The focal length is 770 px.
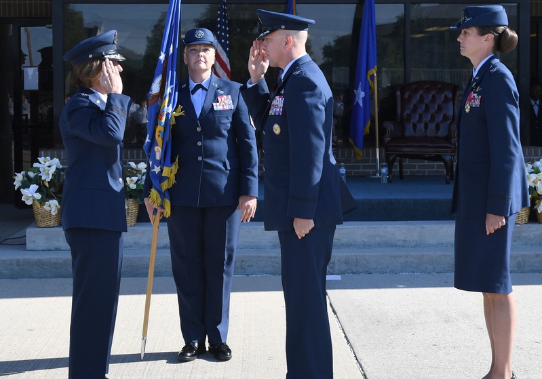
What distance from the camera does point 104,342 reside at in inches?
146

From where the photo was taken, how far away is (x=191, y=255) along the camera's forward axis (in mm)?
4449

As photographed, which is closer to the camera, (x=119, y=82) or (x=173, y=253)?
(x=119, y=82)

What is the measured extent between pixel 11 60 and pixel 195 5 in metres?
2.86

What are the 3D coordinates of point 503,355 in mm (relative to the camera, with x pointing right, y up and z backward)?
(1114, -795, -3665)

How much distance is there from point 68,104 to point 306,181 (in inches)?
47.6

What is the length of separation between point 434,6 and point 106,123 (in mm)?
6915

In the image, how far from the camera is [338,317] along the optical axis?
5200 mm

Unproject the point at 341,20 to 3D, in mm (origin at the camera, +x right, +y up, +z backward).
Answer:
(885, 2127, -9604)

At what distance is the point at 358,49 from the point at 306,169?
20.2 ft

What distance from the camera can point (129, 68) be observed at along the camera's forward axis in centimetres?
940

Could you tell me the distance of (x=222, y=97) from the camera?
14.6ft

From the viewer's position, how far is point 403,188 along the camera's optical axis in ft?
27.1

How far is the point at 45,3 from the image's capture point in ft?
34.5

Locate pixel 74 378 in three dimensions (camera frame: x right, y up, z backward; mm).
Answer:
(-937, -901, -3669)

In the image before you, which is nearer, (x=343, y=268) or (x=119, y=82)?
(x=119, y=82)

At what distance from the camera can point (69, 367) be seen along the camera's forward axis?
3.70 meters

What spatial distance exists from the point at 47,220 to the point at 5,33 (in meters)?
4.71

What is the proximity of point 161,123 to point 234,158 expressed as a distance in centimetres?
50

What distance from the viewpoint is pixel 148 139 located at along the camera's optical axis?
429 cm

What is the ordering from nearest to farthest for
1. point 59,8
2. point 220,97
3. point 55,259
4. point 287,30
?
1. point 287,30
2. point 220,97
3. point 55,259
4. point 59,8

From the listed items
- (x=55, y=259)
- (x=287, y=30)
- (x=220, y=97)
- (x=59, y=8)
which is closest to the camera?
(x=287, y=30)
